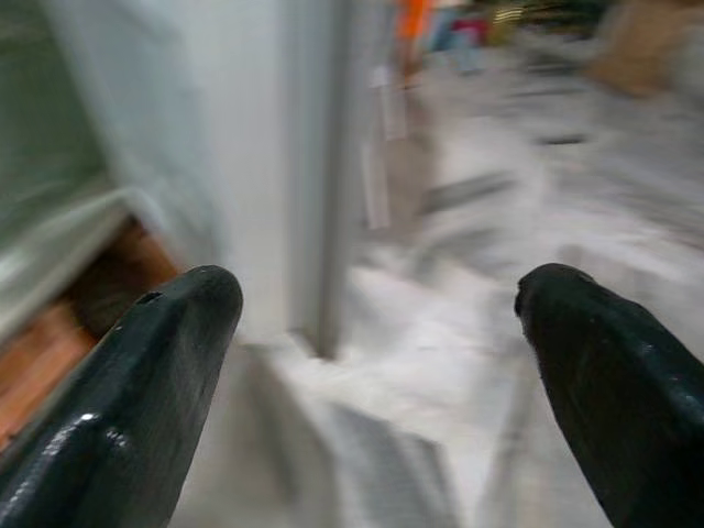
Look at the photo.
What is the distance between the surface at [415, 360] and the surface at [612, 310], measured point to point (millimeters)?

865mm.

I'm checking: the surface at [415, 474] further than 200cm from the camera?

No.

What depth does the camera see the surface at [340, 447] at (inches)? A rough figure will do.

31in.

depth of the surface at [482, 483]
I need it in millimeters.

785mm.

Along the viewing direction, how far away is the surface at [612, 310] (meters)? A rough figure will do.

0.07m.

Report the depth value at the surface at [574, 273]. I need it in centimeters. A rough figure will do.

9cm.

